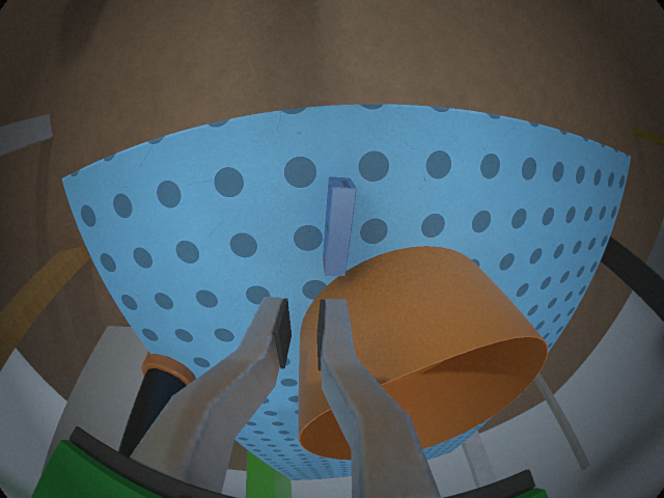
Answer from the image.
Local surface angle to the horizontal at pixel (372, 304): 88°
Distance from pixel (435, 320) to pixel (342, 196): 10.3 centimetres
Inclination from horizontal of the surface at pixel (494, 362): 88°
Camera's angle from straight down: 31°
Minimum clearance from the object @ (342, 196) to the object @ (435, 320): 1.5 centimetres
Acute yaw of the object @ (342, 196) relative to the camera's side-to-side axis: 85°
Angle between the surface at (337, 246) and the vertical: 90°
